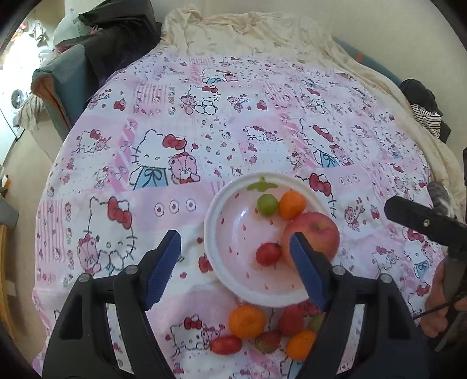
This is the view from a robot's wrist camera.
Which is further into the scene, the green grape @ (267, 204) or the big red apple @ (317, 233)?
1. the big red apple 2. the green grape
Answer: 2.
Which is further into the scene, the spot at (327, 321) or the small red tomato @ (268, 253)?
1. the spot at (327, 321) 2. the small red tomato @ (268, 253)
Answer: 2.
Which is further into the scene, the white bowl @ (212, 233) or the spot at (326, 253)?
1. the spot at (326, 253) 2. the white bowl @ (212, 233)
Answer: 2.
